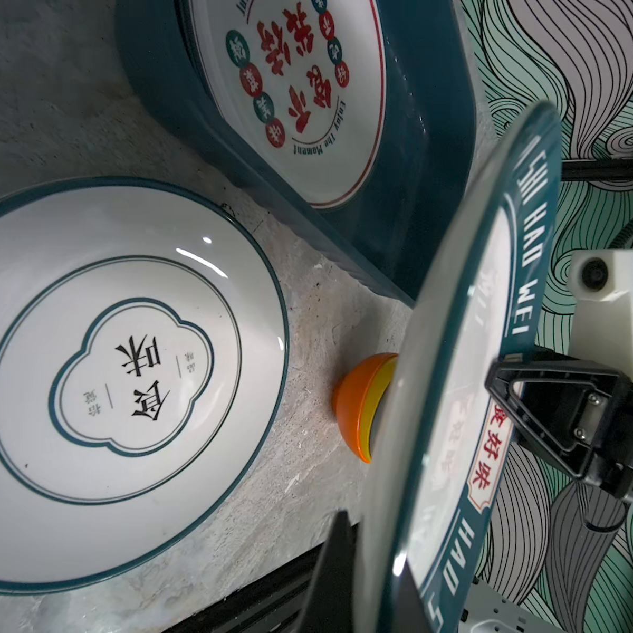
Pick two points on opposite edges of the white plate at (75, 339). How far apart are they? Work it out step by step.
True size ≈ 18.1 cm
Edge pixels: (73, 181), (73, 586)
Size in pixels = 586 - 181 = 405 px
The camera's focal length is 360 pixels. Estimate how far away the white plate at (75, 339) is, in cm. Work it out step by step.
Depth = focal length × true size / size in pixels = 360 × 18.1 / 405 = 16.1 cm
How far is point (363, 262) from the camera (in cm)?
26.8
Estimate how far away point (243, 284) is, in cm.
24.4
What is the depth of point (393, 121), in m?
0.399
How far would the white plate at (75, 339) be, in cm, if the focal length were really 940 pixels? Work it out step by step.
Depth = focal length × true size / size in pixels = 940 × 18.1 / 405 = 42.0 cm
